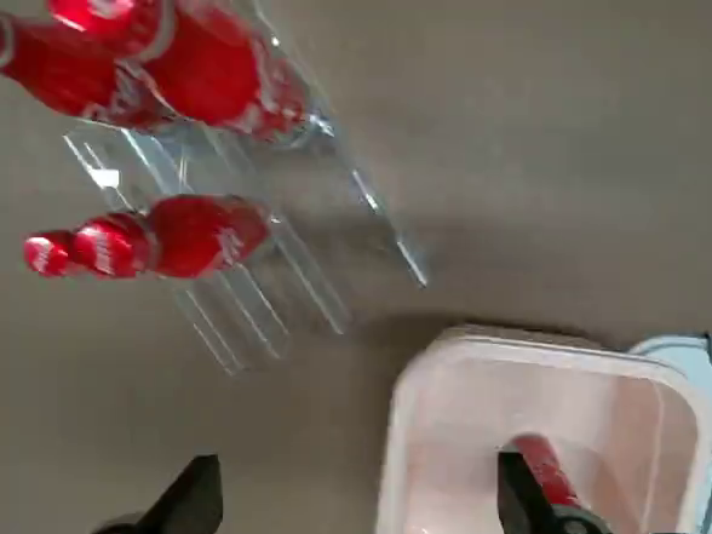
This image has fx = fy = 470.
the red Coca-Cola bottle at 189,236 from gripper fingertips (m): 0.176
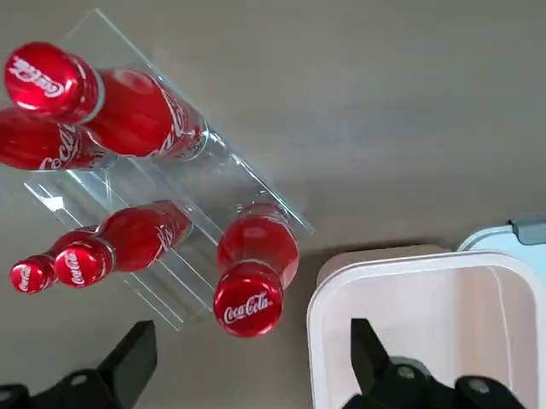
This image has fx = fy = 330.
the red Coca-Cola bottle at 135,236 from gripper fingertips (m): 0.136
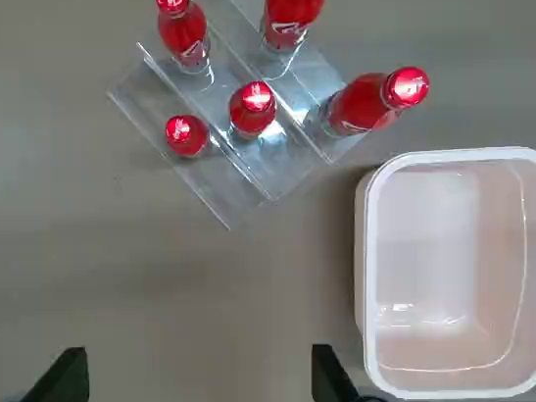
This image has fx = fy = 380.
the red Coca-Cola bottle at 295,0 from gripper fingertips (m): 0.291
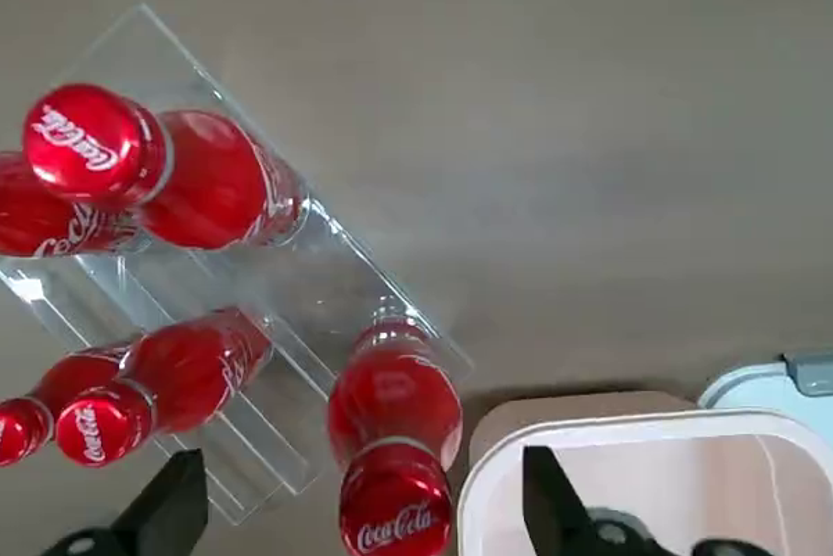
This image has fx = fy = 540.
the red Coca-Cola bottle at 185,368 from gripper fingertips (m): 0.126
